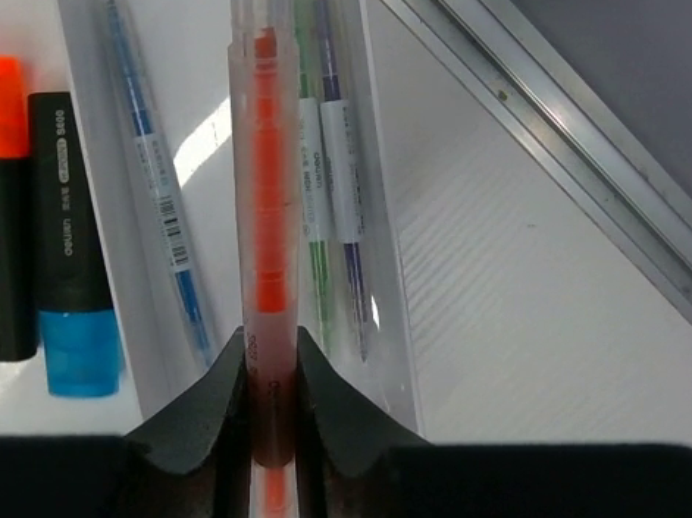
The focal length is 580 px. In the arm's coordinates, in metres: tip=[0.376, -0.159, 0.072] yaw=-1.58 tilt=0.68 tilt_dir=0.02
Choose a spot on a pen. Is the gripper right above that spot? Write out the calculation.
Pen: at (341, 138)
Spot straight below the gripper: (273, 326)
Error right in the image ≈ 0.021 m
Error up in the image ≈ 0.047 m
Image right, in the arm's axes = (cos(yaw), sin(yaw)) = (cos(-1.58), sin(-1.58)) = (-0.009, -1.000)
Image up, in the arm's axes = (-sin(yaw), cos(yaw)) = (1.000, -0.009)
Move = error right · image right + error up · image up = 0.021 · (-0.009, -1.000) + 0.047 · (1.000, -0.009) = (0.047, -0.021) m
Goal = tip + move = (0.376, -0.159) + (0.047, -0.021) = (0.423, -0.180) m
Distance to move = √(0.047² + (-0.021)²) = 0.051 m
Lined up (within 0.02 m)? 0.051 ≥ 0.02, so no
